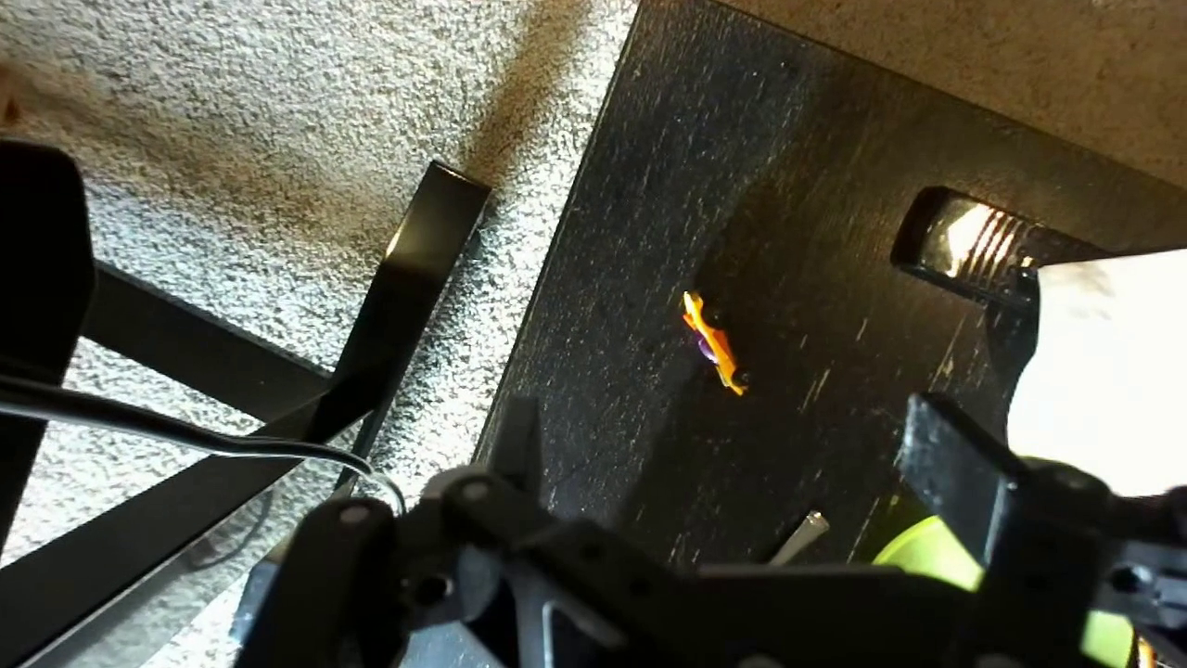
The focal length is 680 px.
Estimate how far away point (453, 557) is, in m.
0.113
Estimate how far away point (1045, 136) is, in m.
0.424
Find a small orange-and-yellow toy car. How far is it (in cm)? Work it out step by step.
Pixel: (710, 337)
Opposite edges: (686, 291), (739, 394)
Size in the image = √((739 − 686)² + (394 − 291)²) = 116 px
Actual size ≈ 7.9 cm
Depth = focal length × actual size ÷ size in the image = 680 × 7.9 ÷ 116 = 46.3 cm
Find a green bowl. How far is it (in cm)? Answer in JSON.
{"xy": [925, 550], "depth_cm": 45.8}
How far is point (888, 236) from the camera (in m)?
0.435
